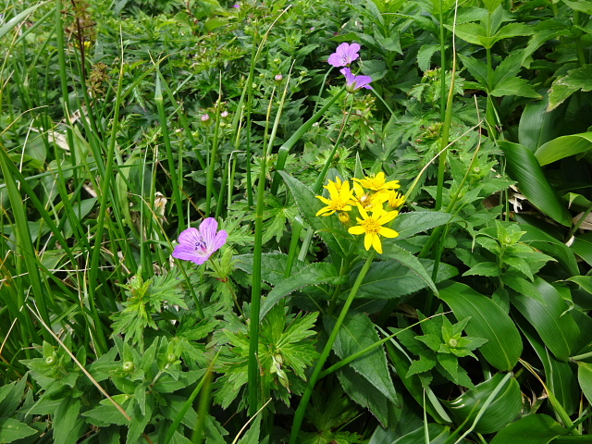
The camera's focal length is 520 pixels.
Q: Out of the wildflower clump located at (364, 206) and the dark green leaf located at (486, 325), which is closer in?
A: Going with the wildflower clump.
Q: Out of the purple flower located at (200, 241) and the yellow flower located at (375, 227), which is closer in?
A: Going with the yellow flower.
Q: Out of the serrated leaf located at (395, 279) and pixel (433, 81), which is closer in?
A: Going with the serrated leaf located at (395, 279).
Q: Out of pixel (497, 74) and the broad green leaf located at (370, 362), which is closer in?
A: Going with the broad green leaf located at (370, 362).
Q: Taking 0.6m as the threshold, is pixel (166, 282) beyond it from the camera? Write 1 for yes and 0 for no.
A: 0
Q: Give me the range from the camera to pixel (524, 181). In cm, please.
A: Maybe 39.8cm.
